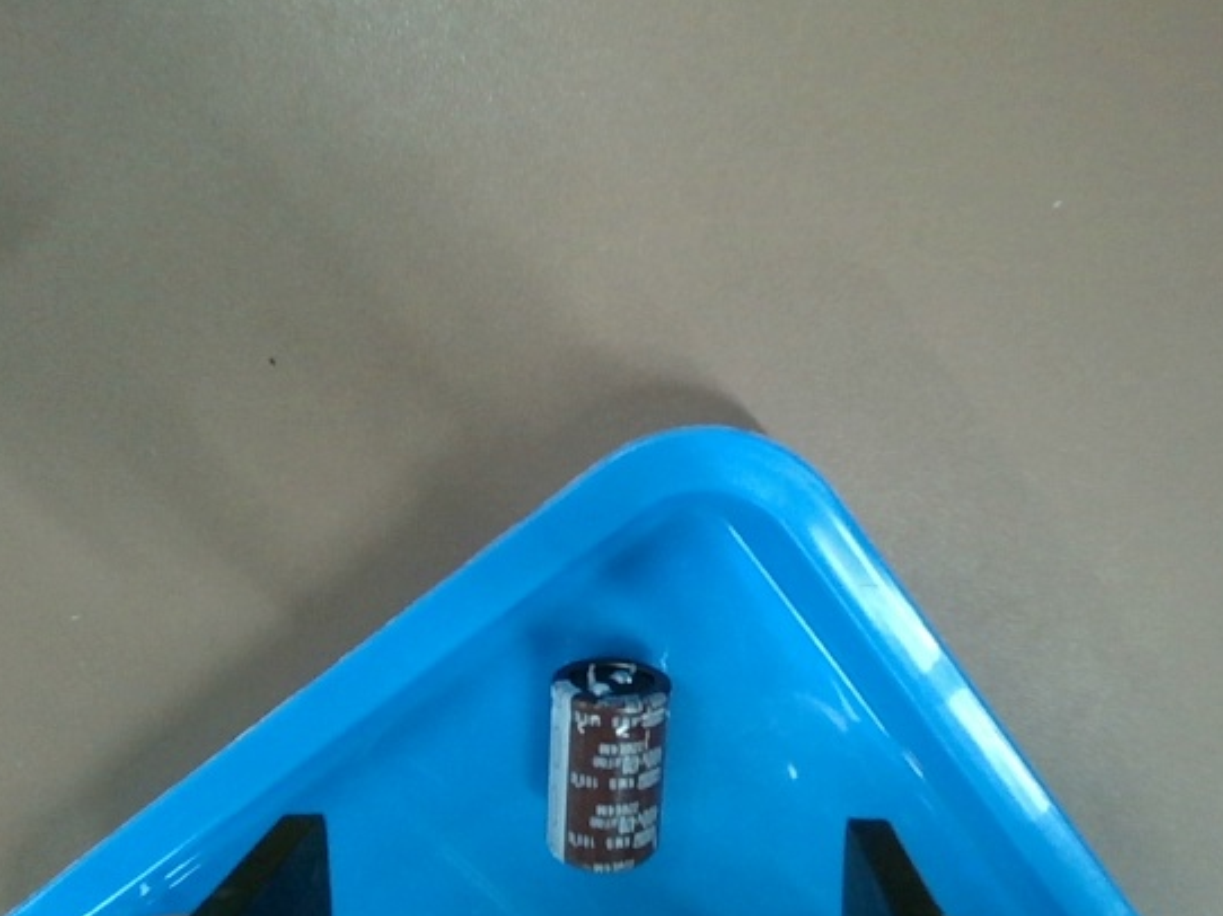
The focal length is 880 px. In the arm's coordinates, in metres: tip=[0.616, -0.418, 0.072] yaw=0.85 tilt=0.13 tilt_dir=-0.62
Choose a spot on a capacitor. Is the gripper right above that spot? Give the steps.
Capacitor: at (608, 765)
Where the gripper would land: (595, 757)
Offset right in the image ≈ 0.002 m
Offset up in the image ≈ -0.002 m
Image right, in the arm's axes = (cos(yaw), sin(yaw)) = (cos(0.85), sin(0.85)) = (0.660, 0.751)
Image up, in the arm's axes = (-sin(yaw), cos(yaw)) = (-0.751, 0.660)
Move = offset right · image right + offset up · image up = 0.002 · (0.660, 0.751) + (-0.002) · (-0.751, 0.660) = (0.003, 0.000) m
Target = tip + move = (0.616, -0.418) + (0.003, 0.000) = (0.619, -0.418) m
Length of the move = √(0.003² + 0.000²) = 0.003 m
Lined up (within 0.02 m)? 0.003 < 0.02, so yes
